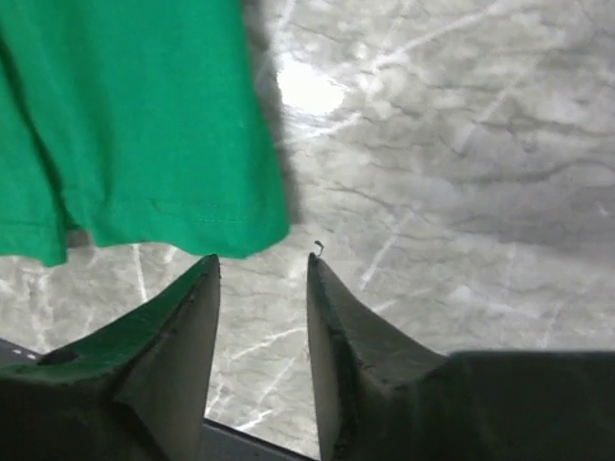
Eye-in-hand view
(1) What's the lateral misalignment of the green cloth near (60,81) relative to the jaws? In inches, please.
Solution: 3.4 inches left
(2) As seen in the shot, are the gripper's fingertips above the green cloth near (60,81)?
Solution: no
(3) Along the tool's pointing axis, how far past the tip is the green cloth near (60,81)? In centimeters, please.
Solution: 9.2 centimeters
